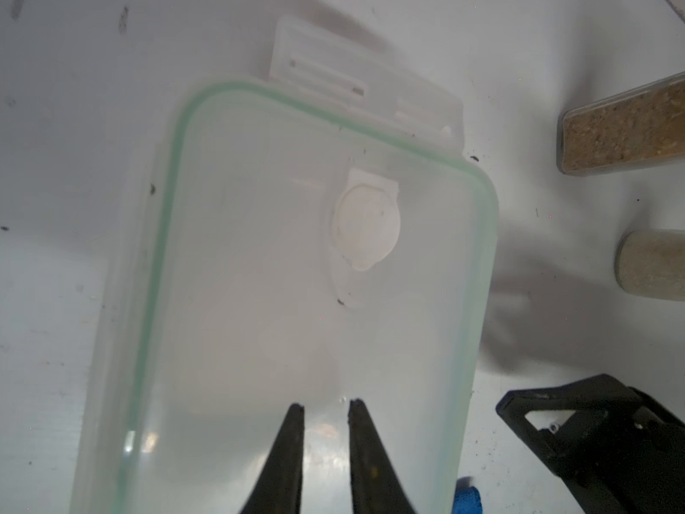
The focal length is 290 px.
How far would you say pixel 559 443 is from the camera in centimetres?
17.1

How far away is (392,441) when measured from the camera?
0.209 metres

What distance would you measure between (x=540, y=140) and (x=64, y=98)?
12.60 inches

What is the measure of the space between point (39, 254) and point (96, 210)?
2.9 centimetres

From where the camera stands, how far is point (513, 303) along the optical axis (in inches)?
9.90

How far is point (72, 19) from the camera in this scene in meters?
0.120

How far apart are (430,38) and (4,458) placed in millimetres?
320

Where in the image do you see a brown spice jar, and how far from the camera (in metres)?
(644, 120), 0.213 metres

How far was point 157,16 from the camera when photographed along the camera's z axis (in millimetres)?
133

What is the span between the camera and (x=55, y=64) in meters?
0.119

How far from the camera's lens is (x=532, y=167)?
25.0 centimetres

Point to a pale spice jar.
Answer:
(671, 267)

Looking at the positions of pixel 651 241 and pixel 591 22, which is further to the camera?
pixel 651 241

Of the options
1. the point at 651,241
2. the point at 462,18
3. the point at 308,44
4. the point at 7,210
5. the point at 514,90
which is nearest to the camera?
the point at 7,210

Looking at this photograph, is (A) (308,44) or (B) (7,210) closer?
(B) (7,210)

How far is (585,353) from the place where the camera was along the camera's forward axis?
0.298 meters

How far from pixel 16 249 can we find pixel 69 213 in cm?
2.5

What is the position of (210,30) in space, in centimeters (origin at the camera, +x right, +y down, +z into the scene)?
(-6.9, -11.0, 14.3)

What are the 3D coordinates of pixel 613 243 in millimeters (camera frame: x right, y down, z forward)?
(268, -13, 305)
